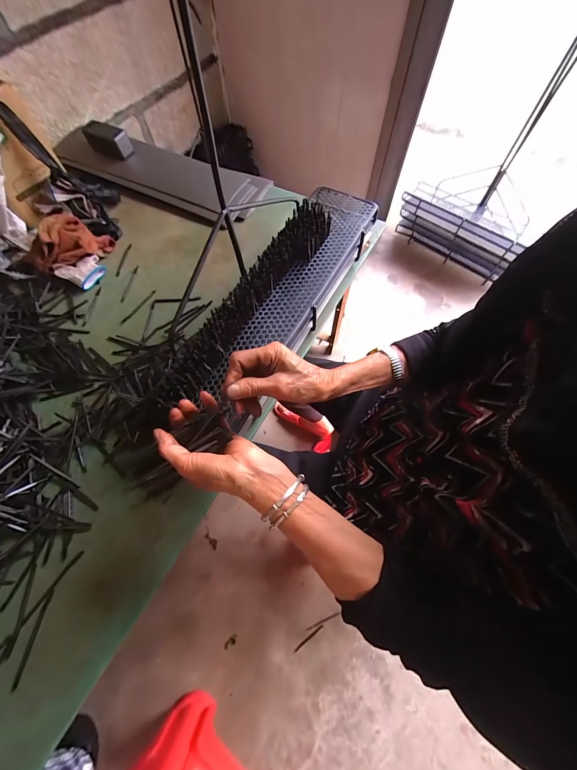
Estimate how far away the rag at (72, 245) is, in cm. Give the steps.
Edge pixels: (33, 263), (112, 238)
Actual span: about 18.2 cm
Span in pixels = sqrt((112 - 33)^2 + (263 - 238)^2) = 83 px
Focal length: about 280 px
Depth = focal length * actual span / span in pixels = 280 * 18.2 / 83 = 61.4 cm
